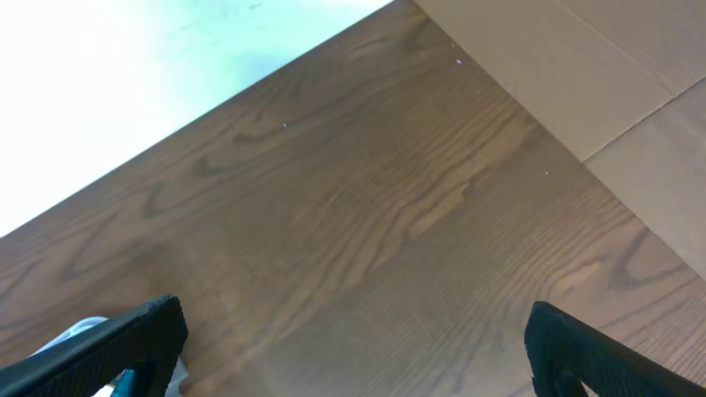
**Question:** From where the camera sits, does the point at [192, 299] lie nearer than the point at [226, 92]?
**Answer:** Yes.

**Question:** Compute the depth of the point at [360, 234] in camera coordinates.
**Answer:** 504 millimeters.

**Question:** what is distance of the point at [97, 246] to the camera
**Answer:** 508 millimeters.

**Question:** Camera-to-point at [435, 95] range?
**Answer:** 572 millimeters.

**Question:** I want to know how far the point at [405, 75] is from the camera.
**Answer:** 586 millimeters.

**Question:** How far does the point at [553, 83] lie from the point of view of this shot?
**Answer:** 531 millimeters.

